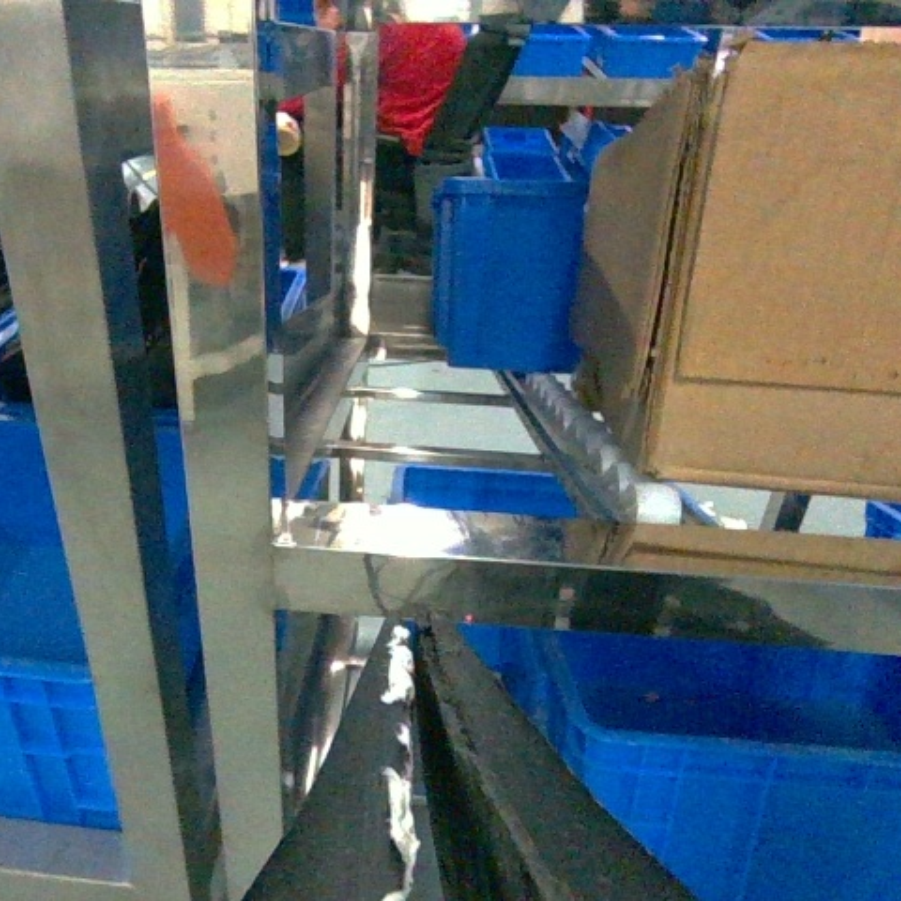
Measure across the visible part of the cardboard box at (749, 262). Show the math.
True size ≈ 20.8 cm
Opposite edges: (749, 44), (749, 485)
Apparent size = 485 - 44 = 441 px
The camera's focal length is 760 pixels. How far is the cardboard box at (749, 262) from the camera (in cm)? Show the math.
Depth = focal length × true size / apparent size = 760 × 20.8 / 441 = 35.8 cm
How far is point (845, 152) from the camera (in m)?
0.336
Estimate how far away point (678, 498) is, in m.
0.402
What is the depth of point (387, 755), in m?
0.072
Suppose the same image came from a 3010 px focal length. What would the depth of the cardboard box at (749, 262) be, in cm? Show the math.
Depth = focal length × true size / apparent size = 3010 × 20.8 / 441 = 142.0 cm
